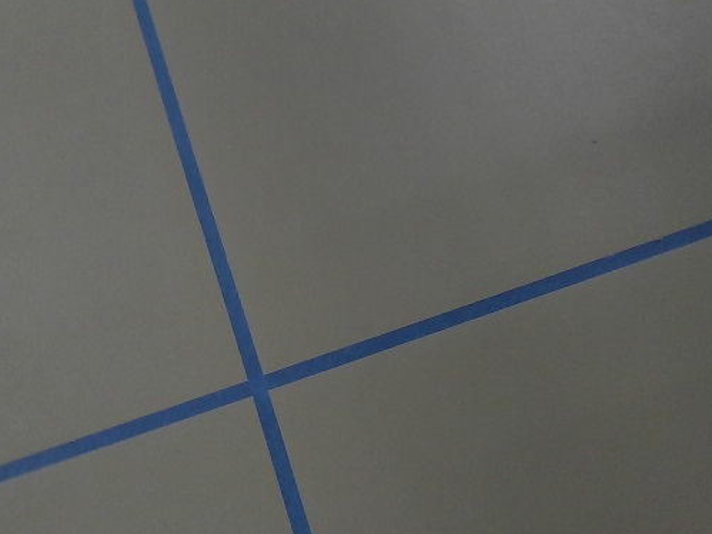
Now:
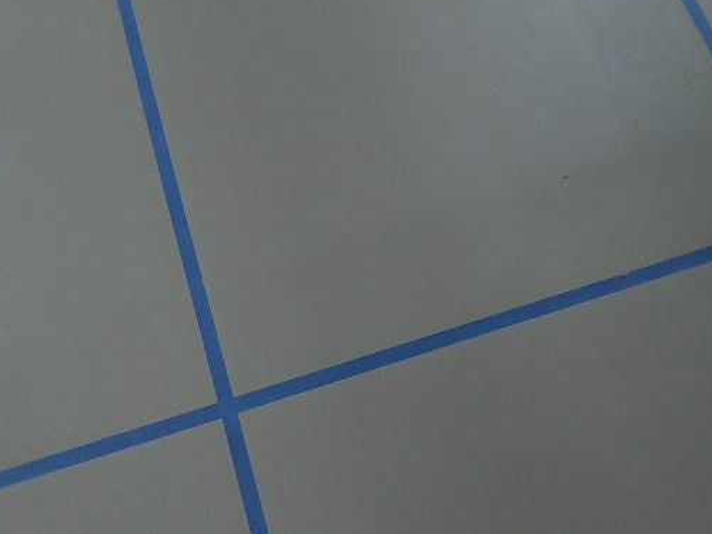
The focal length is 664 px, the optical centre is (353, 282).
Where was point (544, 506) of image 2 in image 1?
[582, 475]
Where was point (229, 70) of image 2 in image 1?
[245, 44]
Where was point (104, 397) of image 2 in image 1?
[134, 378]
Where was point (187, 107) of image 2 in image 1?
[204, 83]
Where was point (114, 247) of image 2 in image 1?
[137, 228]
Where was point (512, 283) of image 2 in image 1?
[543, 251]
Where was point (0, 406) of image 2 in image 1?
[30, 390]
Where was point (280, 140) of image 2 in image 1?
[300, 113]
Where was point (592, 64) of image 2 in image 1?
[618, 25]
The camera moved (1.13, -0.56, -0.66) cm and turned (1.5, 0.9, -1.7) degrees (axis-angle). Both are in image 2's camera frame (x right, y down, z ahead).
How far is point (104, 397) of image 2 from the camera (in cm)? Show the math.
Same point in image 1: (134, 378)
Lens distortion: small
With the camera's turn undone = (134, 378) rotated by (-1.5, -0.9, 1.7) degrees = (118, 390)
Parallax in x = 118 - 104 = 14 px
Pixels from centre = 118 - 353 = -235 px
Depth = (focal length * move right - pixels from centre * move ahead) / parallax = (664 * 1.13 - (-235) * (-0.66)) / 14 = (750.32 - 155.1) / 14 = 595.22 / 14 = 42.5 cm
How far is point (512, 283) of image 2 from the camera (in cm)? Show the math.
Same point in image 1: (543, 251)
Lens distortion: small
With the camera's turn undone = (543, 251) rotated by (-1.5, -0.9, 1.7) degrees = (532, 274)
Parallax in x = 532 - 512 = 20 px
Pixels from centre = 532 - 353 = 179 px
Depth = (focal length * move right - pixels from centre * move ahead) / parallax = (664 * 1.13 - 179 * (-0.66)) / 20 = (750.32 - (-118.14)) / 20 = 868.46 / 20 = 43.4 cm
